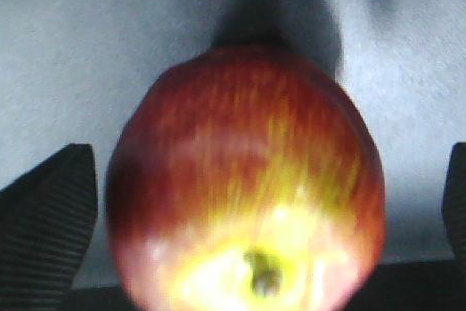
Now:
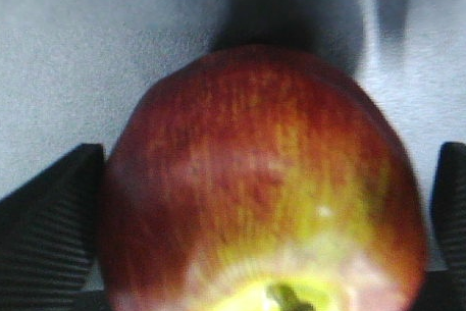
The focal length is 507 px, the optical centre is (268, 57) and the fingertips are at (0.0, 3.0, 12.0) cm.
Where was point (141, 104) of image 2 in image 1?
[155, 87]
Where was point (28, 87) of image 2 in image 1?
[49, 88]
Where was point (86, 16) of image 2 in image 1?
[104, 22]
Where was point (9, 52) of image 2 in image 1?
[34, 56]
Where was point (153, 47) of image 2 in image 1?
[163, 50]
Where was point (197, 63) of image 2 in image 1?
[206, 57]
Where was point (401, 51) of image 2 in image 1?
[384, 51]
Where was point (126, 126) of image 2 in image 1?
[141, 105]
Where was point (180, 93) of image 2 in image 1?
[191, 81]
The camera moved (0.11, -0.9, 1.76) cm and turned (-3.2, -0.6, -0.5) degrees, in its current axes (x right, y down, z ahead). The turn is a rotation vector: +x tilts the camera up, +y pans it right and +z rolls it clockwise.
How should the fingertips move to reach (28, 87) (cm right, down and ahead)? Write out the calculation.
In image 1: (49, 88)
Lens distortion: small
Without the rotation = (49, 88) rotated by (3.2, 0.6, 0.5) degrees = (56, 58)
Shift in y = 58 − 87 = -29 px
Pixels from centre = 58 − 57 = 1 px
Depth = (focal length × move down − pixels from centre × move ahead) ÷ shift = (507 × (-0.9) − 1 × 1.76) ÷ (-29) = (-456.3 − 1.76) ÷ (-29) = -458.06 ÷ (-29) = 15.8 cm
Right of the camera = (x − centre x) × depth ÷ focal length = (28 − 268) × 15.8 ÷ 507 = -7.5 cm
Down from the camera = (y − centre y) × depth ÷ focal length = (87 − 57) × 15.8 ÷ 507 = 0.9 cm
From the fingertips = (right, down, depth) − fingertips = (-7.5, 0.9, 15.8) − (0.0, 3.0, 12.0) = (-7.5, -2.1, 3.8) cm
Between the fingers? no
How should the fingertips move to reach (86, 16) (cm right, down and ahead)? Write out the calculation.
In image 1: (104, 22)
Lens distortion: small
Without the rotation = (104, 22) rotated by (3.2, 0.6, 0.5) degrees = (109, -8)
Shift in y = -8 − 16 = -24 px
Pixels from centre = -8 − 57 = -65 px
Depth = (focal length × move down − pixels from centre × move ahead) ÷ shift = (507 × (-0.9) − (-65) × 1.76) ÷ (-24) = (-456.3 − (-114.4)) ÷ (-24) = -341.9 ÷ (-24) = 14.2 cm
Right of the camera = (x − centre x) × depth ÷ focal length = (86 − 268) × 14.2 ÷ 507 = -5.1 cm
Down from the camera = (y − centre y) × depth ÷ focal length = (16 − 57) × 14.2 ÷ 507 = -1.1 cm
From the fingertips = (right, down, depth) − fingertips = (-5.1, -1.1, 14.2) − (0.0, 3.0, 12.0) = (-5.1, -4.1, 2.2) cm
Between the fingers? no
